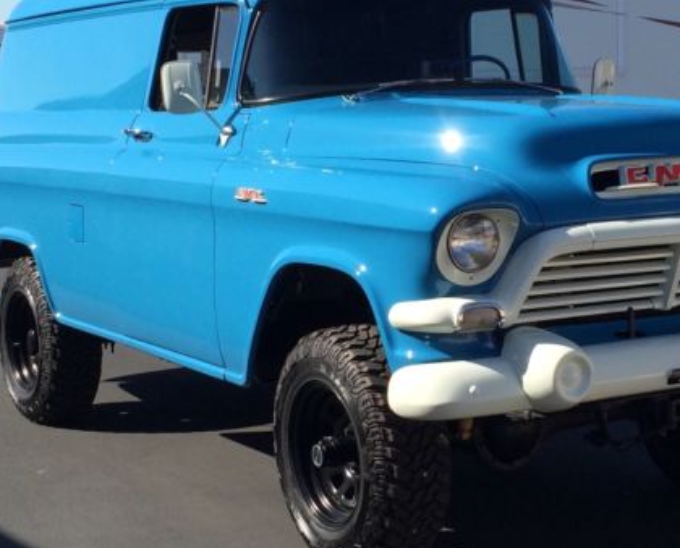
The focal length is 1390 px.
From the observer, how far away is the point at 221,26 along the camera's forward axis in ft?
18.9

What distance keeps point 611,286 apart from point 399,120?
964mm

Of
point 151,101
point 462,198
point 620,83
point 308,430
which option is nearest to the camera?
point 462,198

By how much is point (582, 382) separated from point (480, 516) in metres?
1.39

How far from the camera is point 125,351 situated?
9.26 m

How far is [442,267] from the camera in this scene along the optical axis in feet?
14.1

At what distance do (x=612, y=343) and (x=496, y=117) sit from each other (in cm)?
88

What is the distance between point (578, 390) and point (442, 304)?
0.50 metres

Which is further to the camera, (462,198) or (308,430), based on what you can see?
(308,430)

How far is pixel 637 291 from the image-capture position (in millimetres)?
4601

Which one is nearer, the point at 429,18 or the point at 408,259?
the point at 408,259

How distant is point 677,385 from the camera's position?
4.52 m

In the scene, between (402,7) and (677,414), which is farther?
(402,7)

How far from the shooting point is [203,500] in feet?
19.1

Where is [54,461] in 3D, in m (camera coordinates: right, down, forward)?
(-1.32, 0.87, 6.52)

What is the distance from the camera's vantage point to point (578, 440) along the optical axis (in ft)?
21.7

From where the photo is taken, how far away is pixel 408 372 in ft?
14.1

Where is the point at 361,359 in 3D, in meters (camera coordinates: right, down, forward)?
(0.07, 0.29, 4.65)

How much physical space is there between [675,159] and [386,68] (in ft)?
4.59

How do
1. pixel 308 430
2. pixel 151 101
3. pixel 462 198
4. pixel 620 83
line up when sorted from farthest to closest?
1. pixel 620 83
2. pixel 151 101
3. pixel 308 430
4. pixel 462 198

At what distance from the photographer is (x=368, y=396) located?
4560 millimetres

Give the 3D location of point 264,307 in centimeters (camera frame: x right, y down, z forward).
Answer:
(-28, 13, 516)

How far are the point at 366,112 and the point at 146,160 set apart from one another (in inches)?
53.4
